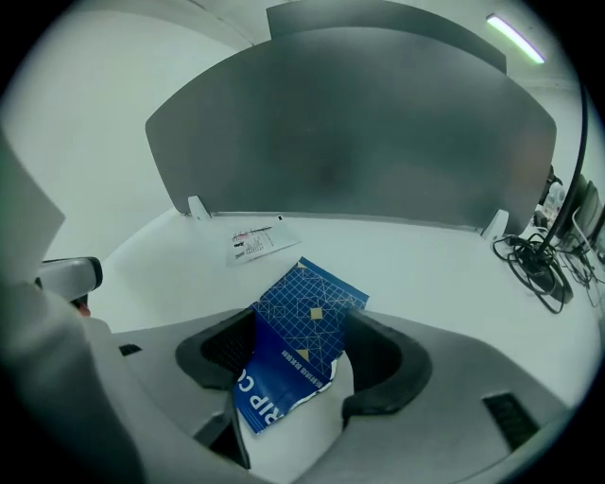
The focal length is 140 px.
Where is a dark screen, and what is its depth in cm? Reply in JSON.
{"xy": [359, 123], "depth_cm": 12.4}
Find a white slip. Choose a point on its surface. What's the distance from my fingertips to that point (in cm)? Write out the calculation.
Where the fingertips would meet: at (292, 305), depth ~ 10.7 cm
White slip: at (253, 244), depth ~ 18.4 cm
Forward = object depth - fingertip depth = 18.4 - 10.7 = 7.7 cm
Right of the fingertips ~ -5.6 cm
Down from the fingertips ~ -4.6 cm
Total distance = sqrt(forward**2 + right**2 + down**2) = sqrt(7.7**2 + (-5.6)**2 + (-4.6)**2) = 10.6 cm
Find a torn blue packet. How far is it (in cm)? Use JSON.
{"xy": [308, 306], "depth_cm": 10.5}
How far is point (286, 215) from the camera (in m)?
0.236
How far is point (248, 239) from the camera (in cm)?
19.3
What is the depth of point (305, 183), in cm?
18.7
